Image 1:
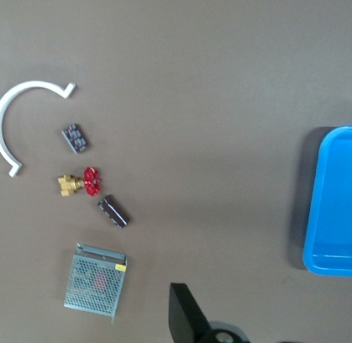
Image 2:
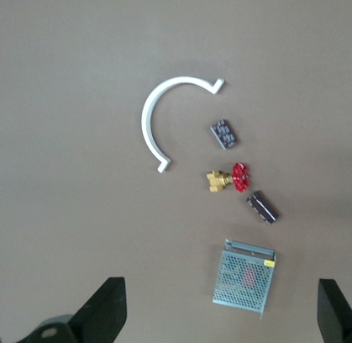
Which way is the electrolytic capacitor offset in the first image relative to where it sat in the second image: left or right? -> left
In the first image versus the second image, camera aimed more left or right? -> right
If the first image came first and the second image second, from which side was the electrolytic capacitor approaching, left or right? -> left
